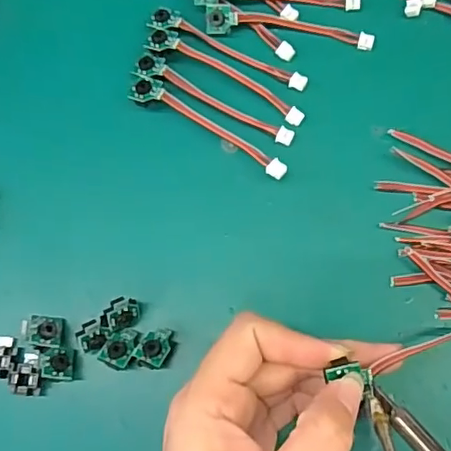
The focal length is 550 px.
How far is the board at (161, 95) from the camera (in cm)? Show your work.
Endpoints: (133, 84), (287, 169)
Real size ≈ 8.9 cm
Size in pixels = sqrt((287 - 133)^2 + (169 - 84)^2) = 176 px
Depth = focal length * real size / size in pixels = 550 * 8.9 / 176 = 27.8 cm
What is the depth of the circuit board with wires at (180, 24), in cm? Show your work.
Endpoints: (152, 15), (307, 83)
Real size ≈ 8.9 cm
Size in pixels = sqrt((307 - 152)^2 + (83 - 15)^2) = 169 px
Depth = focal length * real size / size in pixels = 550 * 8.9 / 169 = 29.0 cm
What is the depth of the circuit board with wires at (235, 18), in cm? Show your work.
Endpoints: (204, 18), (373, 34)
Real size ≈ 9.0 cm
Size in pixels = sqrt((373 - 204)^2 + (34 - 18)^2) = 170 px
Depth = focal length * real size / size in pixels = 550 * 9.0 / 170 = 29.1 cm
